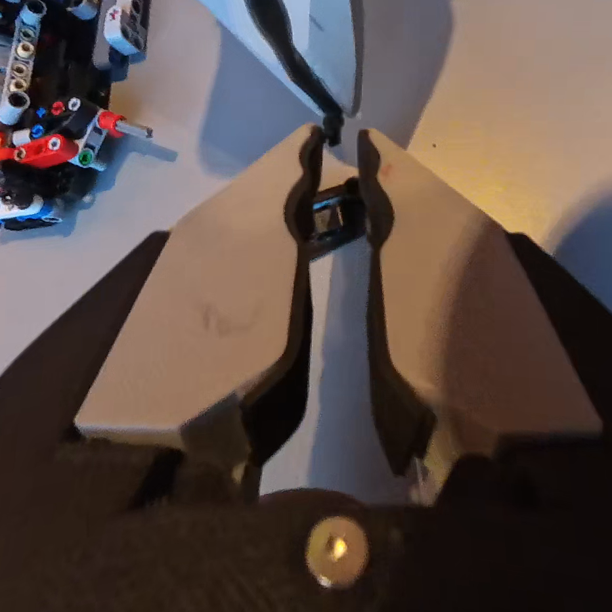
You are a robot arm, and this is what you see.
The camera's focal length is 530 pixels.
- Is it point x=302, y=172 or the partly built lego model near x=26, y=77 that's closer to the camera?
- point x=302, y=172
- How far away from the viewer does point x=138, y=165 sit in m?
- 0.211 meters
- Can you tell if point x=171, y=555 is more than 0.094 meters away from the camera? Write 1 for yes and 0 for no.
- 0
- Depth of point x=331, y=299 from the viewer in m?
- 0.174 meters
